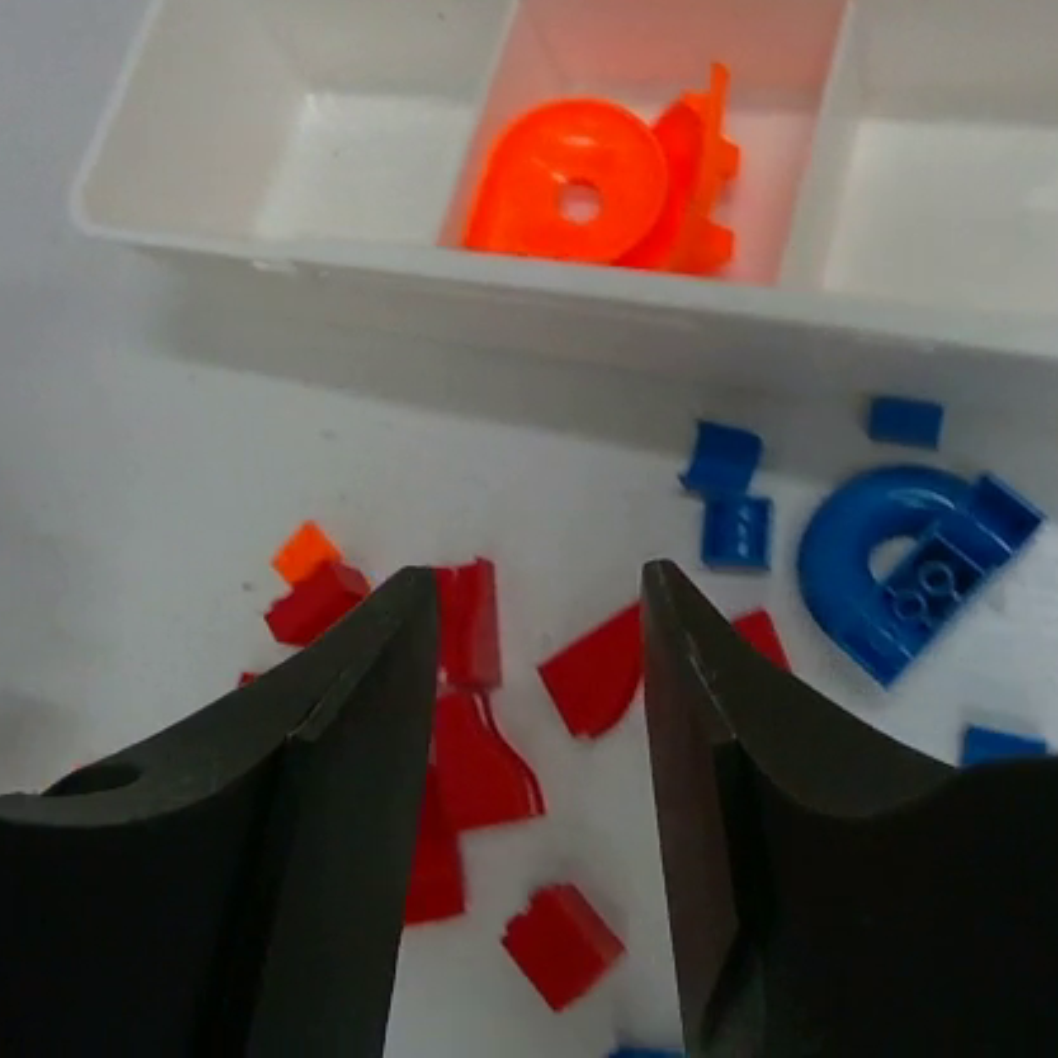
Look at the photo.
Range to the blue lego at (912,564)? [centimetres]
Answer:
20.9
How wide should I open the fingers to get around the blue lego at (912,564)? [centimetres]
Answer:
4.6
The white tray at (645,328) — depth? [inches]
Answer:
8.6
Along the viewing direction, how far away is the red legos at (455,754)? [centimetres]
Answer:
23.2
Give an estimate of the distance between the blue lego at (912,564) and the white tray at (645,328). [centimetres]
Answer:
7.5
